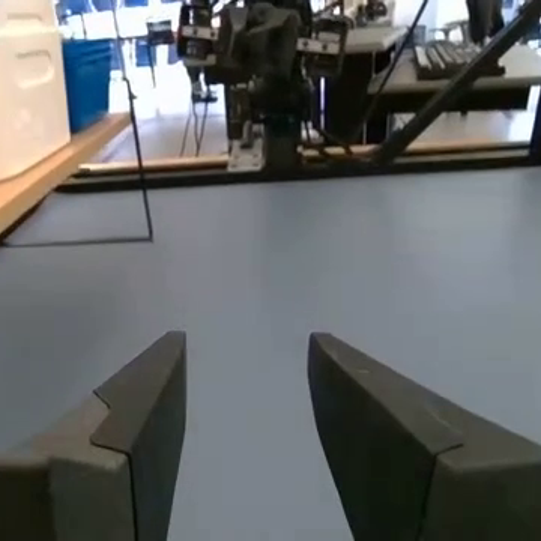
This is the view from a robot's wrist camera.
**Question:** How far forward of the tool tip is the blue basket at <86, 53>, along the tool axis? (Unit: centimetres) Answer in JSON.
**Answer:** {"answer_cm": 39.7}

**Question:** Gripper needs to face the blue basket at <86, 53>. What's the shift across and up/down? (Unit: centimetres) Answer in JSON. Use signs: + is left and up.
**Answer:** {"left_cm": 12.0, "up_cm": 9.6}

